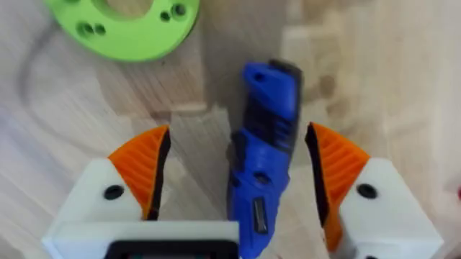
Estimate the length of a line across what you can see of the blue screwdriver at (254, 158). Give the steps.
True span ≈ 4.8 cm
Edge pixels: (233, 155), (289, 164)
Span in pixels = √((289 − 233)² + (164 − 155)²) = 57 px
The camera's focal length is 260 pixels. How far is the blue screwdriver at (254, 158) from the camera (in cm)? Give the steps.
Depth = focal length × true span / span in pixels = 260 × 4.8 / 57 = 21.9 cm
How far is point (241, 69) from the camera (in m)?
0.20
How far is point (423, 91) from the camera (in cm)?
23.1
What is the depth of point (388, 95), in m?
0.23
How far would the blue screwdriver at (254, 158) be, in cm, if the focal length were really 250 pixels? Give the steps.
Depth = focal length × true span / span in pixels = 250 × 4.8 / 57 = 21.1 cm
